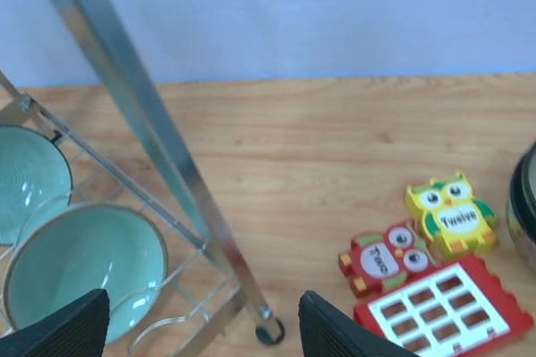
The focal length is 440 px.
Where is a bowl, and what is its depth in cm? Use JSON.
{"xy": [6, 172], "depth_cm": 41.2}
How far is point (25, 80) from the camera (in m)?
0.63
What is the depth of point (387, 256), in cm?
34.7
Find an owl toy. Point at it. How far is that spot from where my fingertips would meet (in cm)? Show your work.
Where the fingertips would meet: at (202, 300), depth ≈ 14.9 cm
Owl toy: at (454, 216), depth ≈ 35.0 cm
Ahead = object depth - fingertip depth = 35.0 - 14.9 = 20.1 cm
Right of the fingertips ≈ 19.4 cm
Down from the fingertips ≈ -4.0 cm
Total distance = sqrt(ahead^2 + right^2 + down^2) = sqrt(20.1^2 + 19.4^2 + (-4.0)^2) = 28.2 cm
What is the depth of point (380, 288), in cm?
34.2
